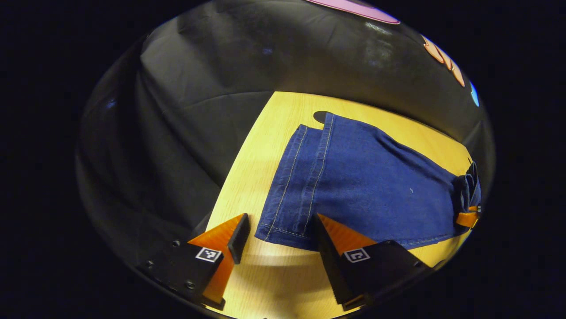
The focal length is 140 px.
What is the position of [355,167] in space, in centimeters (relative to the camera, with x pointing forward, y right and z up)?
(18.7, 10.7, -0.9)

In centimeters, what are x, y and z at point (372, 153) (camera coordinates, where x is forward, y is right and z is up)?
(20.2, 15.0, 1.6)

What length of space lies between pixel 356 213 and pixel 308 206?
6.0cm

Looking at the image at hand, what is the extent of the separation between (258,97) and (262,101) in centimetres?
1.8

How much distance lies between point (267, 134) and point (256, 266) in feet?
0.741

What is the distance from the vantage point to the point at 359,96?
0.309m

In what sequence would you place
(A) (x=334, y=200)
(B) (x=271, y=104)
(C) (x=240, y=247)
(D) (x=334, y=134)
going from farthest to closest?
(B) (x=271, y=104) > (D) (x=334, y=134) > (A) (x=334, y=200) > (C) (x=240, y=247)

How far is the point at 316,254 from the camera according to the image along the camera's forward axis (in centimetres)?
11.6

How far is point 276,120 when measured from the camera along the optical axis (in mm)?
272

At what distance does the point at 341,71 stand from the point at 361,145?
0.736 ft

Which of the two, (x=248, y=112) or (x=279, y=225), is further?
(x=248, y=112)

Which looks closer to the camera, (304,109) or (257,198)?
(257,198)

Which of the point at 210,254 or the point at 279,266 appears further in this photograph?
the point at 279,266

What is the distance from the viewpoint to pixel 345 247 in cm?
7.5

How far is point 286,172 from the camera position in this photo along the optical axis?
0.620 ft

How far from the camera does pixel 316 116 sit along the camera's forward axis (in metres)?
0.278

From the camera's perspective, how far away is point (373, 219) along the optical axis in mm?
132

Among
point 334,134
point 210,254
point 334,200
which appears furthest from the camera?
point 334,134

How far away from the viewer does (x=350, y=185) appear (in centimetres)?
16.7

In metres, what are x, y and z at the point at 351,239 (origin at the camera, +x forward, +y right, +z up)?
(0.084, 0.053, -0.067)

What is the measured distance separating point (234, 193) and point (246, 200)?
0.066 feet

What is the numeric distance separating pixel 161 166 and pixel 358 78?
67.5 cm

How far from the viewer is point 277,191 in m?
0.170
